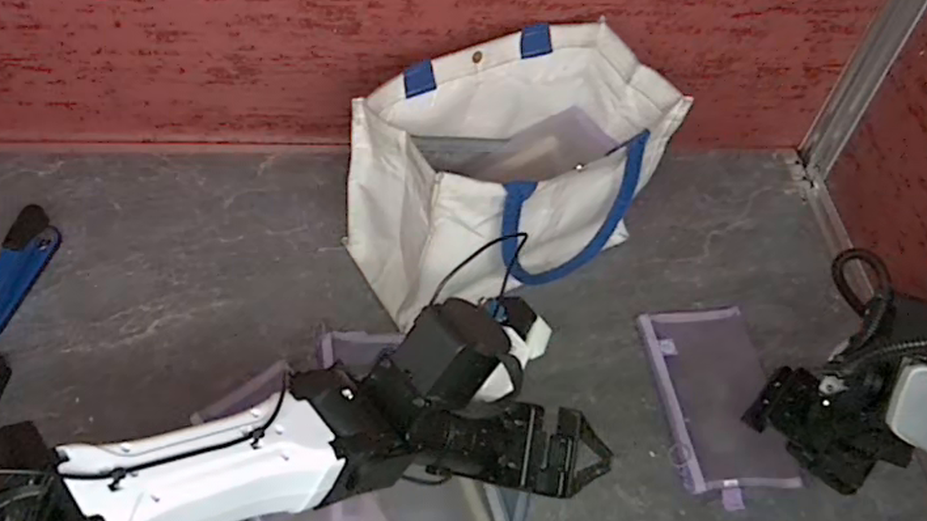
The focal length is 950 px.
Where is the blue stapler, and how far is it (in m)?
(33, 240), 1.114 m
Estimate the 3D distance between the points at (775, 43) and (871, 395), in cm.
56.5
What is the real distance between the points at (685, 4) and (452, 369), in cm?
65.4
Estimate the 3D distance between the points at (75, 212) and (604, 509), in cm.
69.7
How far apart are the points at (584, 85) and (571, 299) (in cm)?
24.4
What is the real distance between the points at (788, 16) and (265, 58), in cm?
61.5
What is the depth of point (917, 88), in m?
1.084
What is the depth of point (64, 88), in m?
1.192
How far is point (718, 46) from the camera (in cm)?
113.7
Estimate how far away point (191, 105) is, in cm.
121.0
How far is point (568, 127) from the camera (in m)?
1.108
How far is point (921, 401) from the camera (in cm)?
65.4
